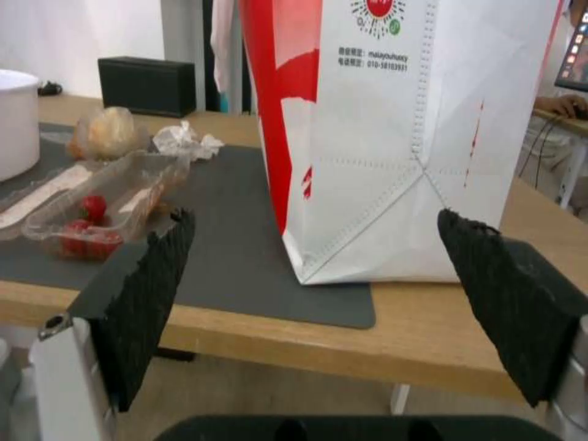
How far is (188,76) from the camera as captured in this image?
2.634 feet

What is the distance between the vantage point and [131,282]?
78 millimetres

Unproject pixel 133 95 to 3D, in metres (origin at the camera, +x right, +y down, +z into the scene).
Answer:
(-0.411, -0.237, 0.755)

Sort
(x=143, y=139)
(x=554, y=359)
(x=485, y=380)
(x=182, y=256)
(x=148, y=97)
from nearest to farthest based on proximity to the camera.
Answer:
(x=554, y=359), (x=182, y=256), (x=485, y=380), (x=143, y=139), (x=148, y=97)

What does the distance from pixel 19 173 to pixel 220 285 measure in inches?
13.93

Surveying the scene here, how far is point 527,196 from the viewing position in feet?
1.748

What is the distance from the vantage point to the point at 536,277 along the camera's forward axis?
0.261 ft

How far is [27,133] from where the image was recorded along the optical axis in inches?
16.50

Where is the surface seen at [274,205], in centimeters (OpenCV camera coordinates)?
(-2.2, -1.2, 32.2)

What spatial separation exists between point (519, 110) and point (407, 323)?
0.177 meters

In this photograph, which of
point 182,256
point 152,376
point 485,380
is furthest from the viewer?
point 152,376

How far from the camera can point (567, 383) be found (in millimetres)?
73

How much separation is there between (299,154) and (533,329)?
209 millimetres

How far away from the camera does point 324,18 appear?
0.768 feet

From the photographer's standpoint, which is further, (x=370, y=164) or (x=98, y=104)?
(x=98, y=104)

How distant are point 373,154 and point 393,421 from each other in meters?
0.227

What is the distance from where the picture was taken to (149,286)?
87mm

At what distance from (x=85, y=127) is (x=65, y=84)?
1.910 ft

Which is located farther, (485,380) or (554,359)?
(485,380)

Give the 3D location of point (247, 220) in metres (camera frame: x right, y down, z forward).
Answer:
(-0.060, 0.000, 0.378)

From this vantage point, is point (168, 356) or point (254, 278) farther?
point (168, 356)

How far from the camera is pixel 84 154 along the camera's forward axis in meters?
0.474

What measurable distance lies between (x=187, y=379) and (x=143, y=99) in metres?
0.821
